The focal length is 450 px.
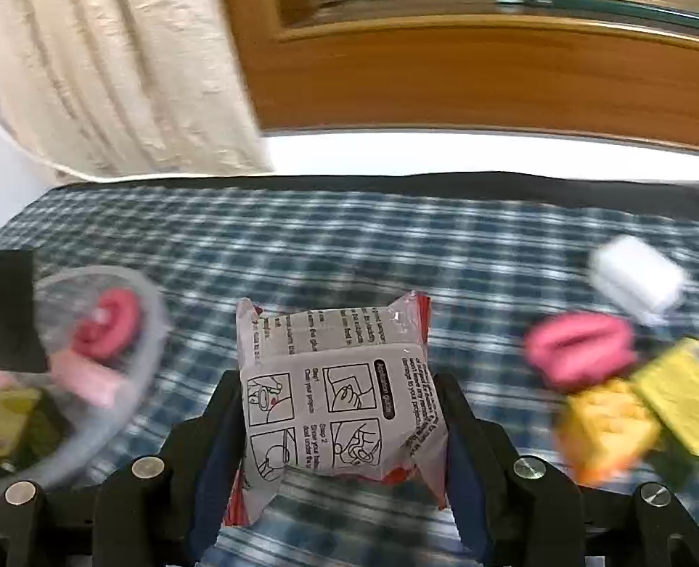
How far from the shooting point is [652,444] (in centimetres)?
16.8

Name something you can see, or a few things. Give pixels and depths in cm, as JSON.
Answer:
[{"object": "pink block", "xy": [83, 379], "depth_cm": 24.7}, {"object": "yellow-green packet", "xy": [694, 398], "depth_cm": 16.6}, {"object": "orange-yellow block", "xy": [611, 426], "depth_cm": 16.1}]

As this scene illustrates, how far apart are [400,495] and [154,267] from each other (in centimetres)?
30.2

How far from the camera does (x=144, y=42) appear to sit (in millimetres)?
410

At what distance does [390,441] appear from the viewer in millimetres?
97

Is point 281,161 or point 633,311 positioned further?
point 281,161

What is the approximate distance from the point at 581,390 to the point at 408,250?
0.18 meters

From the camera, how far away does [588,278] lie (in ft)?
0.96

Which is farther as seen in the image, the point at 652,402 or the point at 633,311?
the point at 633,311

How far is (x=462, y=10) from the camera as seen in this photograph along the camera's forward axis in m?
0.35

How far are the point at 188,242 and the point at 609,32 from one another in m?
0.44

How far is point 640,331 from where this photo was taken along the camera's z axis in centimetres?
24.4

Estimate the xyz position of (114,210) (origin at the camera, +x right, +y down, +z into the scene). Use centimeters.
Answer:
(-29.7, -9.0, 50.4)

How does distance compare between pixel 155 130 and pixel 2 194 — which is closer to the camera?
pixel 155 130

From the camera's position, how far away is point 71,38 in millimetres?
397

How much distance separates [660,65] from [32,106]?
0.76 meters

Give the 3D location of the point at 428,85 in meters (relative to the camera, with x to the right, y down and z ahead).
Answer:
(0.076, -0.187, 0.388)

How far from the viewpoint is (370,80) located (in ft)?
1.32
